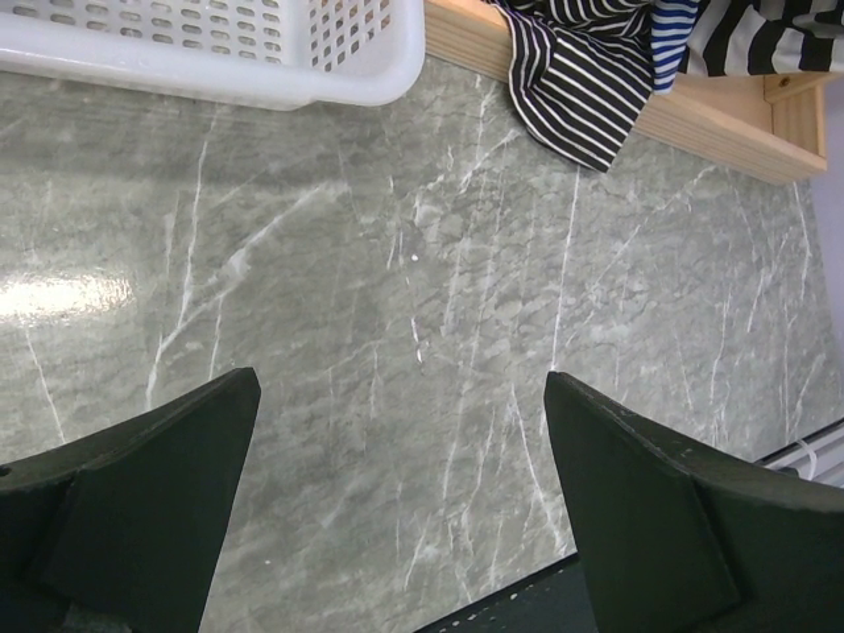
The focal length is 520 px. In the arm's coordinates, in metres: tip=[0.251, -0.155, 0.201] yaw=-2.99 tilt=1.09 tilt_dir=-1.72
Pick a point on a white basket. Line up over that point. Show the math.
White basket: at (332, 49)
Spot straight below the gripper: (258, 382)
Offset right in the image ≈ 0.022 m
Offset up in the image ≈ 0.196 m
Image right, in the arm's axes = (cos(yaw), sin(yaw)) = (cos(-2.99), sin(-2.99)) = (-0.989, -0.151)
Image up, in the arm's axes = (-sin(yaw), cos(yaw)) = (0.151, -0.989)
Move = offset right × image right + offset up × image up = 0.022 × (-0.989, -0.151) + 0.196 × (0.151, -0.989) = (0.008, -0.197) m
New position = tip + move = (0.251, -0.155) + (0.008, -0.197) = (0.259, -0.352) m
Length of the move = √(0.008² + (-0.197)²) = 0.197 m
Lined up before the move (within 0.02 m)? 0.197 ≥ 0.02, so no
